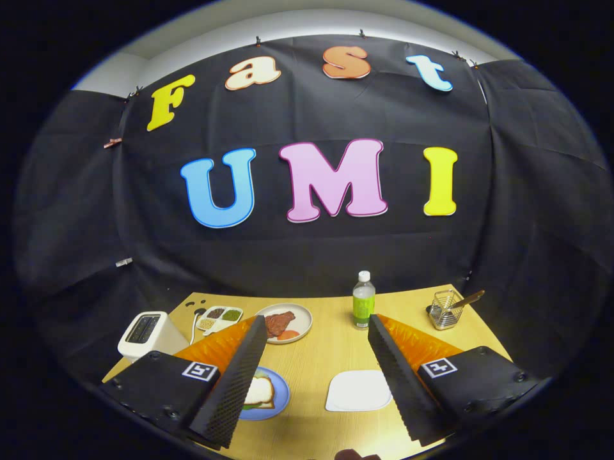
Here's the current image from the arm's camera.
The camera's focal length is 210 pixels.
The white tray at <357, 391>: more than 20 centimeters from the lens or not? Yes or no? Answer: yes
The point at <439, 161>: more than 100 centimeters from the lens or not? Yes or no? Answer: no
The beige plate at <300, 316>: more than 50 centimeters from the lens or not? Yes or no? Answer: yes
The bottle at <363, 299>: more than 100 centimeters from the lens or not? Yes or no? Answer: no
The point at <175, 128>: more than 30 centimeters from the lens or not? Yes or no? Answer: yes
